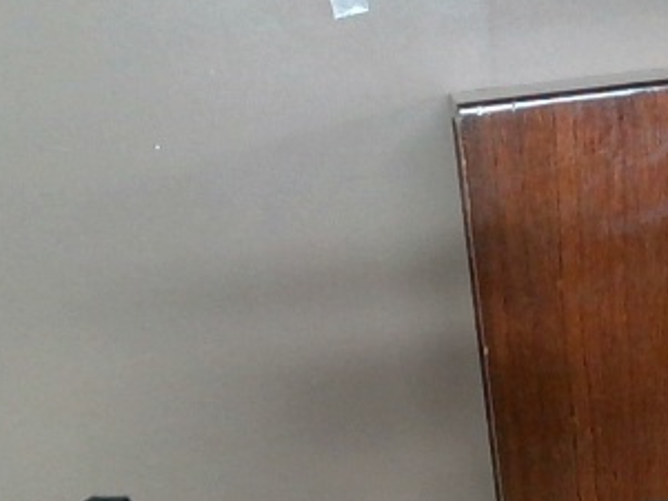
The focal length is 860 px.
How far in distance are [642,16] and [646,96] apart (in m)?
0.220

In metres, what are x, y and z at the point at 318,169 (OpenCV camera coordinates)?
(-0.010, -0.056, 0.591)

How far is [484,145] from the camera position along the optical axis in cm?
37.1

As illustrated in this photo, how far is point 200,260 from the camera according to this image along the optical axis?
2.006ft

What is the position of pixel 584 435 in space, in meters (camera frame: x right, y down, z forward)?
(0.116, 0.086, 0.393)

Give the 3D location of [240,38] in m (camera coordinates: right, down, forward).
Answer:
(-0.061, -0.142, 0.578)

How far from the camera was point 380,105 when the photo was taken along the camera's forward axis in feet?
1.897

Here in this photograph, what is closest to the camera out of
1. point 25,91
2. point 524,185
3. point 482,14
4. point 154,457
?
point 524,185

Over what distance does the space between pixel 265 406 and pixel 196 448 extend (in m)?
0.059

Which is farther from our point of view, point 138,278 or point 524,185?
point 138,278

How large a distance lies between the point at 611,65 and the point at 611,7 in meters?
0.038

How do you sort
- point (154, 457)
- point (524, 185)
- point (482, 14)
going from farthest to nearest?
point (154, 457)
point (482, 14)
point (524, 185)

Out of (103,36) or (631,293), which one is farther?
(103,36)

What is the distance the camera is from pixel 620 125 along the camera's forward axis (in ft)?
1.193

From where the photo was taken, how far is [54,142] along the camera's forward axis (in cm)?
60.5

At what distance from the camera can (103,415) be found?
25.22 inches

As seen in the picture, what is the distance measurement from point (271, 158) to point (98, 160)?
0.117 m

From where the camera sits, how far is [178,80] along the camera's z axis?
0.588 m

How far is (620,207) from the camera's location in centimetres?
37.1

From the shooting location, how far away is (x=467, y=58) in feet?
1.857

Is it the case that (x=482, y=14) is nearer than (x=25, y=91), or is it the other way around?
(x=482, y=14)

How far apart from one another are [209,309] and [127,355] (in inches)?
2.66

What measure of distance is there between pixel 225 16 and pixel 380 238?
0.596 feet
